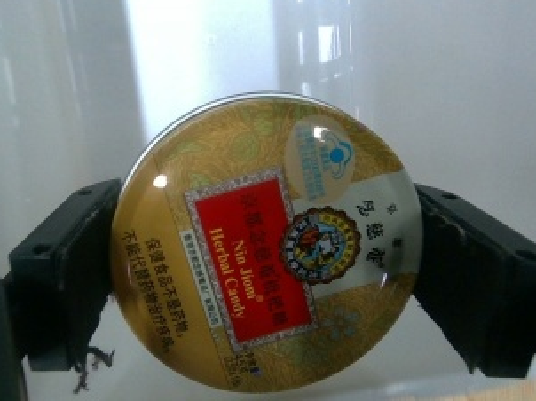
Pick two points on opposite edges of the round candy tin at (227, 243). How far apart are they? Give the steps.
Physical size ≈ 6.3 cm
Edges: (112, 243), (421, 243)
Apparent size = 421 - 112 = 309 px
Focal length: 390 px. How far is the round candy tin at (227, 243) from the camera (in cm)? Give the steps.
Depth = focal length * physical size / apparent size = 390 * 6.3 / 309 = 8.0 cm
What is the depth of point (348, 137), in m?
0.073
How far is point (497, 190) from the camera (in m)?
0.241
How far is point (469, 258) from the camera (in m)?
0.073
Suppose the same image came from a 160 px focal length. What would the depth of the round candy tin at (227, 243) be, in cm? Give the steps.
Depth = focal length * physical size / apparent size = 160 * 6.3 / 309 = 3.3 cm
